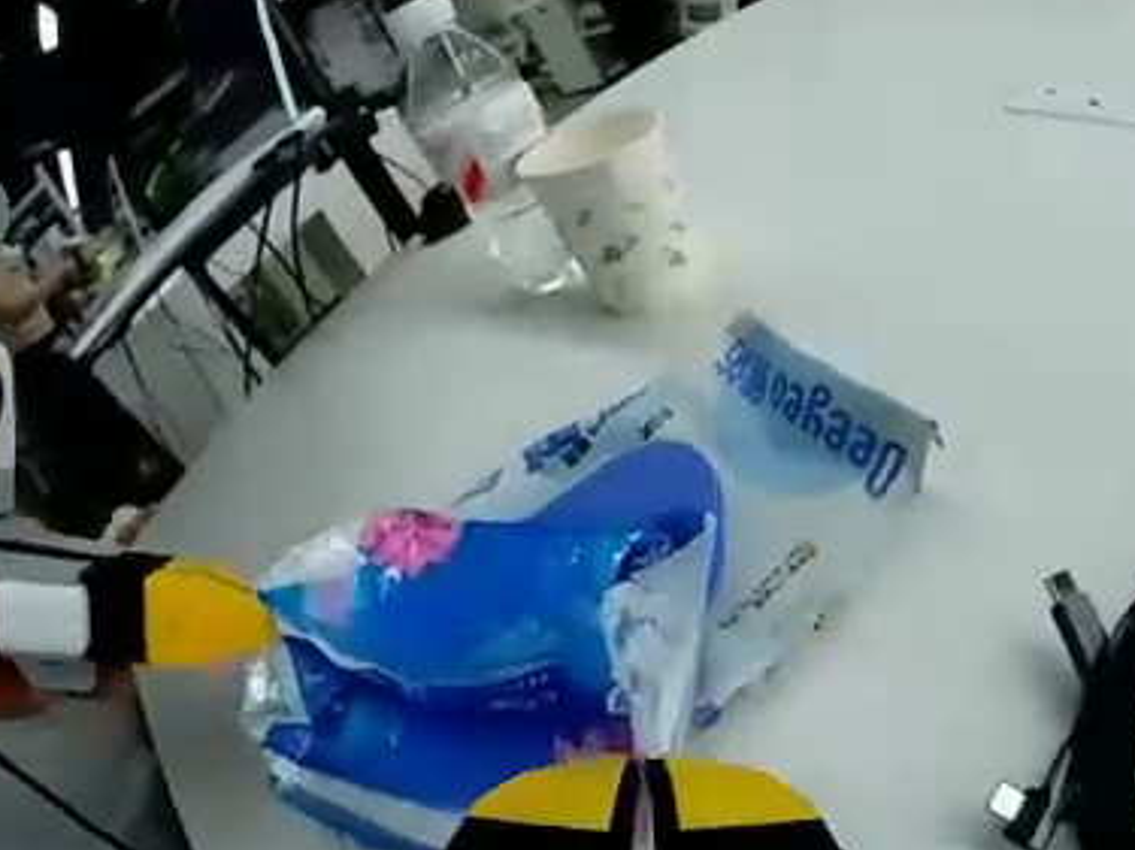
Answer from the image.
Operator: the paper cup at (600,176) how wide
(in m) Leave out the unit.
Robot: 0.053
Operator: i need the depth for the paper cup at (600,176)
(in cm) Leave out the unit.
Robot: 23.5
